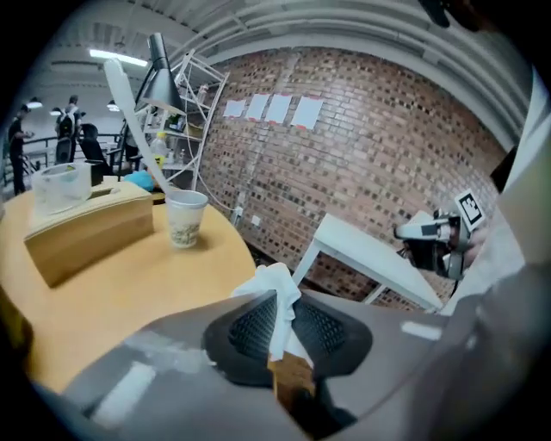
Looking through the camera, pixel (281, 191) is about 47.5 inches away.
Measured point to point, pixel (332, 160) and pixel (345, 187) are 9.6 inches apart.
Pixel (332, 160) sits 37.9 inches from the camera.
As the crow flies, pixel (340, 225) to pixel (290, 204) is 20.1 inches.
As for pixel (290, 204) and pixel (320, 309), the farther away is pixel (290, 204).
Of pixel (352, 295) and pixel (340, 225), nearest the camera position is pixel (340, 225).
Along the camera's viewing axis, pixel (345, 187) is 38.1 inches out.
